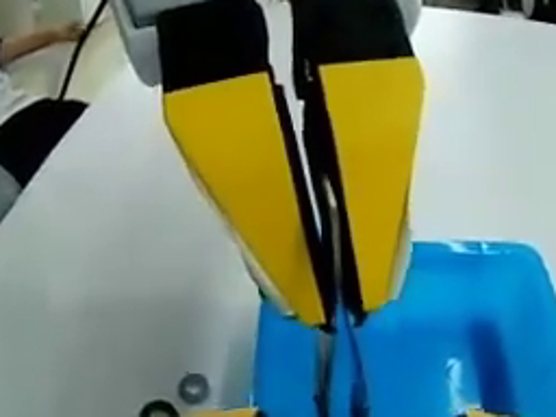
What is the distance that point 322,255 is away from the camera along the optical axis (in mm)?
82

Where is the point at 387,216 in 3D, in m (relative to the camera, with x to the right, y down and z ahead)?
(0.019, 0.001, 0.079)

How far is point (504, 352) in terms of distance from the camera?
193 mm

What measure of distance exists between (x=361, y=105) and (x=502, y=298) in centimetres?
16.0

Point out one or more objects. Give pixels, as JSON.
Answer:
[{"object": "tweezers", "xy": [326, 387]}]

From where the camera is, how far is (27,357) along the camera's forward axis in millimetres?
218

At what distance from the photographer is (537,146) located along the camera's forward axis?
34.3cm

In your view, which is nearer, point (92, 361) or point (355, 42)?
point (355, 42)

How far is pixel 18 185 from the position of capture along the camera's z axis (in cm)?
33.6

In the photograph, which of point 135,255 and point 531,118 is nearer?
point 135,255

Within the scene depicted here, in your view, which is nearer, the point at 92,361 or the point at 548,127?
the point at 92,361

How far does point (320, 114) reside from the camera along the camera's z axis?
86 millimetres

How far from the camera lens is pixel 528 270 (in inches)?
7.17

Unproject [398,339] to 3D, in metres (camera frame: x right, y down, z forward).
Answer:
(0.058, 0.065, 0.213)

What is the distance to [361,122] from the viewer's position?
82 millimetres

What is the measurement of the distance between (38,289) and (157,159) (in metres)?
0.140

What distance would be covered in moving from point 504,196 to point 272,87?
266 mm

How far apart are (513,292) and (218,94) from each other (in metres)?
0.172
